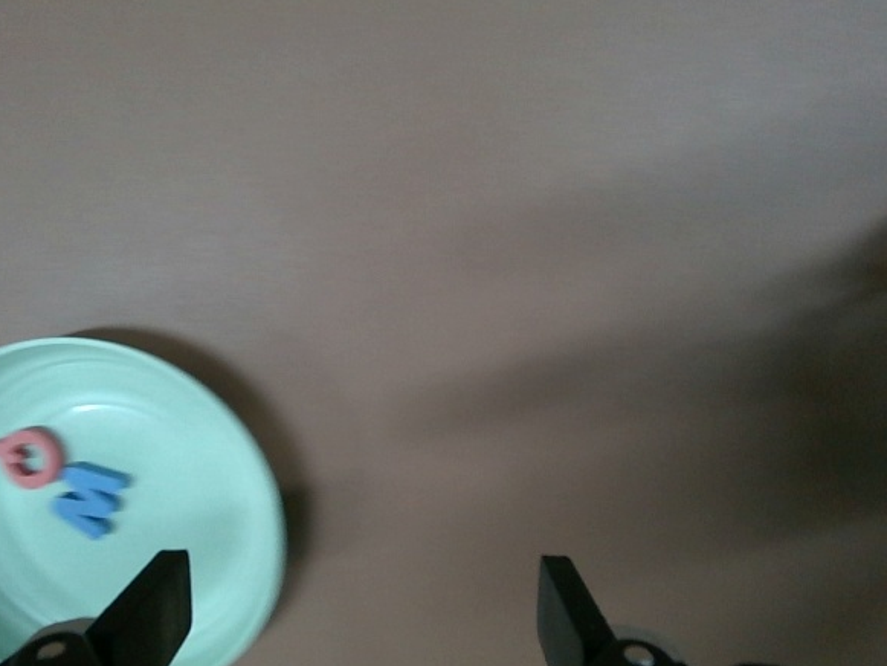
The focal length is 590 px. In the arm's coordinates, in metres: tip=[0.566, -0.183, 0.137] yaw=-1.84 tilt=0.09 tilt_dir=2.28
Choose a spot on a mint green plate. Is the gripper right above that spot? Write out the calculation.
Mint green plate: at (3, 569)
Where the gripper would land: (397, 434)
Error right in the image ≈ -0.220 m
Error up in the image ≈ -0.073 m
Image right, in the arm's axes = (cos(yaw), sin(yaw)) = (cos(-1.84), sin(-1.84)) = (-0.266, -0.964)
Image up, in the arm's axes = (-sin(yaw), cos(yaw)) = (0.964, -0.266)
Move = error right * image right + error up * image up = -0.220 * (-0.266, -0.964) + (-0.073) * (0.964, -0.266) = (-0.012, 0.231) m
New position = tip + move = (0.566, -0.183) + (-0.012, 0.231) = (0.554, 0.048) m
Distance to move = sqrt((-0.012)^2 + 0.231^2) = 0.231 m
Lined up (within 0.02 m)? 0.231 >= 0.02, so no
